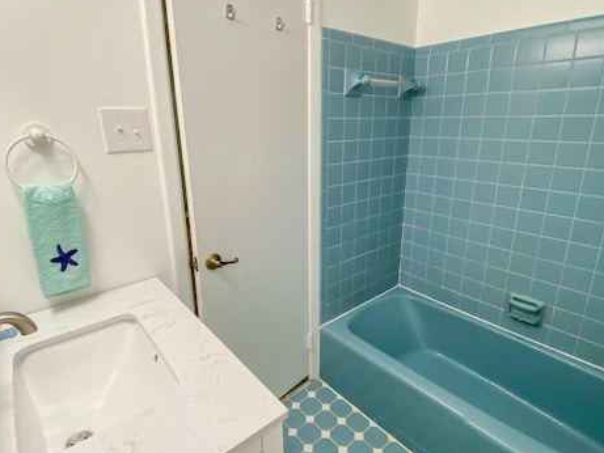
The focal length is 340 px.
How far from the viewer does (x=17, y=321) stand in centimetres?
68

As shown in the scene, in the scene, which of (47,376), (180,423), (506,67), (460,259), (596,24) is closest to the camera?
(180,423)

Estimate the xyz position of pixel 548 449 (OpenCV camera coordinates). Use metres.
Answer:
(0.80, 0.73, 1.12)

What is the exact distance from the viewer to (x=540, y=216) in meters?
1.54

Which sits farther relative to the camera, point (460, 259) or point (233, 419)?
point (460, 259)

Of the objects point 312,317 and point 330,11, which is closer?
point 330,11

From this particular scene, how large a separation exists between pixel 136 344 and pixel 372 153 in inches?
53.0

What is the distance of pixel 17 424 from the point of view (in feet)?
2.17

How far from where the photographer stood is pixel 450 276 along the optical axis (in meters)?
1.93

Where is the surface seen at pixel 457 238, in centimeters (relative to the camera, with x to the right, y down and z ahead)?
(85, 6, 186)

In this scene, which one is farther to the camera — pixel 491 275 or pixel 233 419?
pixel 491 275

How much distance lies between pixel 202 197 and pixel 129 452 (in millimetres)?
805

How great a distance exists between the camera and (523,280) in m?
1.65

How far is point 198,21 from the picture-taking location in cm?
107

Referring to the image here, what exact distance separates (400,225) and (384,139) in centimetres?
57

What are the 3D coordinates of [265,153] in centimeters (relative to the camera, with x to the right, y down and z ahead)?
(-15, -30, 136)

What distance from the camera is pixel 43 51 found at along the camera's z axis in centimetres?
87

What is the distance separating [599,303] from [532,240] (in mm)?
349

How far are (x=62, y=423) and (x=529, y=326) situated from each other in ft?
6.25

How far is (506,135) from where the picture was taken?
1.58 metres

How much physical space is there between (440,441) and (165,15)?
1.81 meters

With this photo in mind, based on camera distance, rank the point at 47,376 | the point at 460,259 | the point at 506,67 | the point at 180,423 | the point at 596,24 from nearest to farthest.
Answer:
the point at 180,423, the point at 47,376, the point at 596,24, the point at 506,67, the point at 460,259

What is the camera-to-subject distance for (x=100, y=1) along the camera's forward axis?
3.02 ft
